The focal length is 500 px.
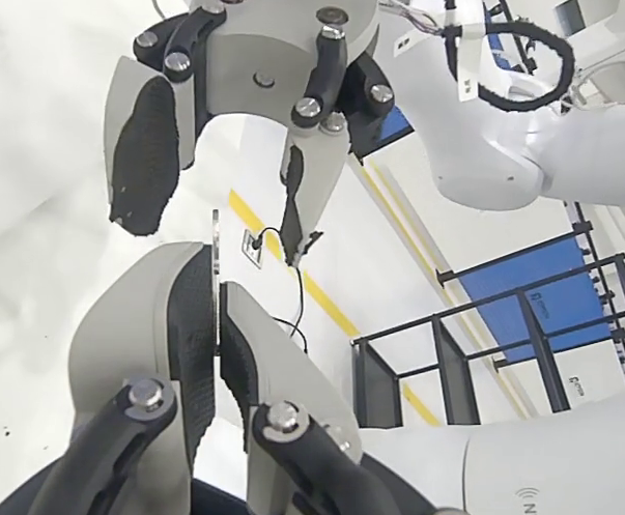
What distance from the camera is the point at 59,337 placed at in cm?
25.4

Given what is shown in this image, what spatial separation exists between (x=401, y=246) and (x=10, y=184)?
169.05 inches

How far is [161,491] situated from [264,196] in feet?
7.454

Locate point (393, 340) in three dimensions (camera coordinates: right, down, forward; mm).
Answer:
(490, 510, 3133)

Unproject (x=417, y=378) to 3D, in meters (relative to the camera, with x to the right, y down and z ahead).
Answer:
(0.676, 0.790, 3.323)

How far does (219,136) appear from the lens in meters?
0.531

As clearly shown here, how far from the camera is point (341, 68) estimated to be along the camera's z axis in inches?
7.26

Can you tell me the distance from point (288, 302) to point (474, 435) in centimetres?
182.5

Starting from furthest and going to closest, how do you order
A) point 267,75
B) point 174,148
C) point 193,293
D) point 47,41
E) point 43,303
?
point 47,41
point 43,303
point 267,75
point 174,148
point 193,293

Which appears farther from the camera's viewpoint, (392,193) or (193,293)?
(392,193)

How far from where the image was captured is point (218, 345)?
0.374ft

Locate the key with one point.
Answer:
(214, 244)

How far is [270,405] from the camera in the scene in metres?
0.089

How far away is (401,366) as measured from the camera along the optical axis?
10.117 feet

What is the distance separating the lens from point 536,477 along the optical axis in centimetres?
33.2

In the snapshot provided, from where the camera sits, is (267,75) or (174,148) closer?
(174,148)

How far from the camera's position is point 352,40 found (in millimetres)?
189

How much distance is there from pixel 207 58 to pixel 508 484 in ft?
1.042
